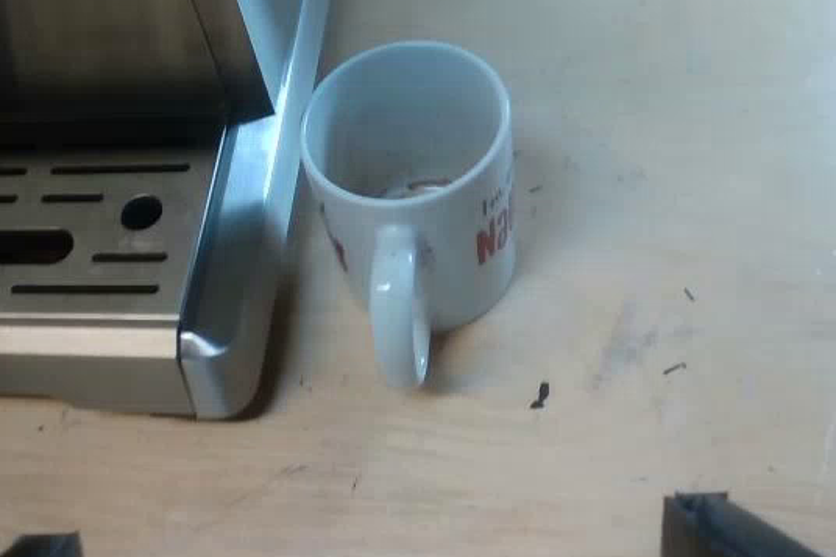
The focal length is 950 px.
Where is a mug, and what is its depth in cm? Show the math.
Location: (407, 138)
Edges: (378, 49), (471, 320)
Apparent size = √((471 - 378)² + (320 - 49)²) = 287 px
Physical size ≈ 12.1 cm
Depth = focal length · physical size / apparent size = 950 · 12.1 / 287 = 40.1 cm
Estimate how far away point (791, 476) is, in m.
0.370
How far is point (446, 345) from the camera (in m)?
0.423
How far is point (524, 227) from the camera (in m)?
0.447
